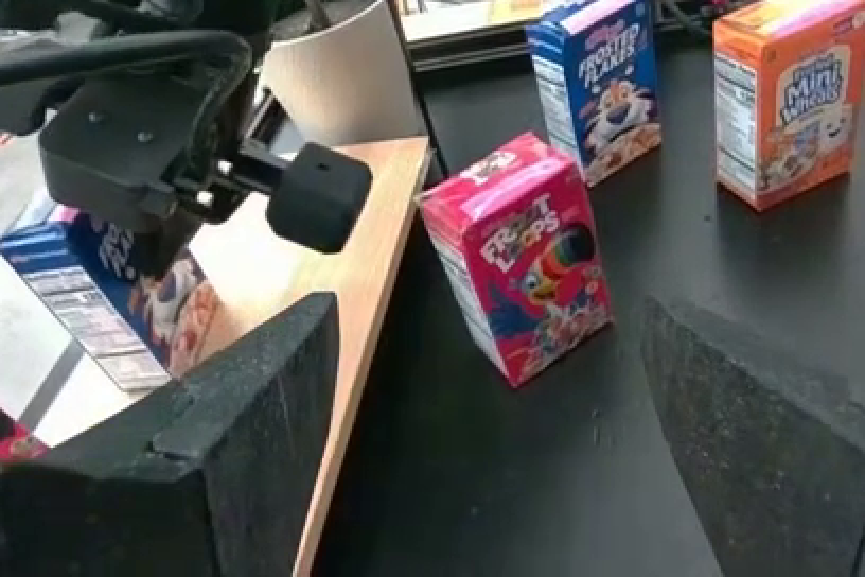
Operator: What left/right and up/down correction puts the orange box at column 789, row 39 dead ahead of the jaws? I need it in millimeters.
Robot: 182 to the right, 12 up
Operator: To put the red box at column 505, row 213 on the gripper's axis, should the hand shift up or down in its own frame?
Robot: down
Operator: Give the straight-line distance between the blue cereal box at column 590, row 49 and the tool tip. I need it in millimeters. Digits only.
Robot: 365
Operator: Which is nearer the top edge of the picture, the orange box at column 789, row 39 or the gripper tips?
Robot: the orange box at column 789, row 39
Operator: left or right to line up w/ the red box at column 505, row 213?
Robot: right
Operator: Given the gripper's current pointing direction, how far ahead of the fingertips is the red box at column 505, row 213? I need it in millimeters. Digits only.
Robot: 207
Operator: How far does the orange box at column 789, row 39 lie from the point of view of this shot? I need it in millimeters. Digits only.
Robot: 367
